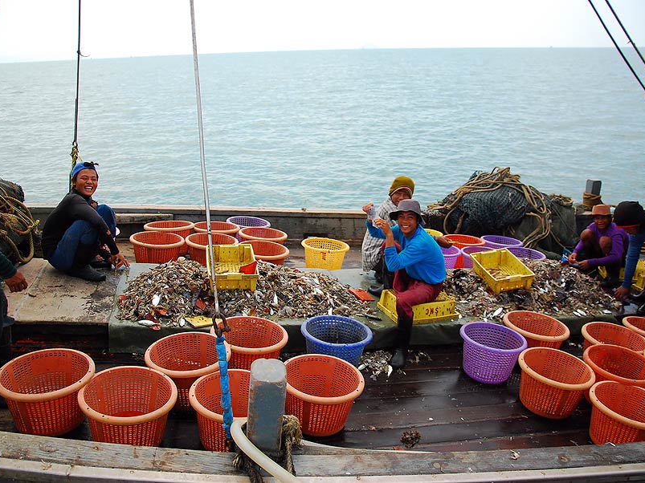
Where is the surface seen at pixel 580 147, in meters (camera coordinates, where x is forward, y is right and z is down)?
(38.15, 19.59, -7.18)

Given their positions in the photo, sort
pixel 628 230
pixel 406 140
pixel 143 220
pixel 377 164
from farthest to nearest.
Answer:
pixel 406 140, pixel 377 164, pixel 143 220, pixel 628 230

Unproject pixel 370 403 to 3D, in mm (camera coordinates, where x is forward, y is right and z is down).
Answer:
(3887, 374, 1265)

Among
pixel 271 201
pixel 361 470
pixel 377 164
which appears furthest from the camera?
pixel 377 164

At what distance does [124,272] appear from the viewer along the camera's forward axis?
5.15 meters

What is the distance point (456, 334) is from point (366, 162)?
91.1ft

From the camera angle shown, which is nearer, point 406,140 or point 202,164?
point 202,164

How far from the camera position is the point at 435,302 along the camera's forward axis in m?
4.67

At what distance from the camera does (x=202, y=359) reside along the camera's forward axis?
3.92 metres

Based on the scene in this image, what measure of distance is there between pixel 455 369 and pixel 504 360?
19.9 inches

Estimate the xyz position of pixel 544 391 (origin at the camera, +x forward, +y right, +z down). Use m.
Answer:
(3.74, 1.66, 1.12)

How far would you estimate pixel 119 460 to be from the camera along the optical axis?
251cm

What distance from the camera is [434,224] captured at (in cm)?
848

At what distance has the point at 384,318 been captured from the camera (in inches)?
186

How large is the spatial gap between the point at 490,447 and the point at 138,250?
4373 millimetres

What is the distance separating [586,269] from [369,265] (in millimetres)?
2791

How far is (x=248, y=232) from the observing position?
6904 mm

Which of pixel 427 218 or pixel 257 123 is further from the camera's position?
pixel 257 123

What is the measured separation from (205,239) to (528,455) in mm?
4484

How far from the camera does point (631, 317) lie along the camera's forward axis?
492cm

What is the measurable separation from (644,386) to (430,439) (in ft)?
5.49

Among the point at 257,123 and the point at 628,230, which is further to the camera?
the point at 257,123

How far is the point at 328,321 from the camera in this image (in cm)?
445
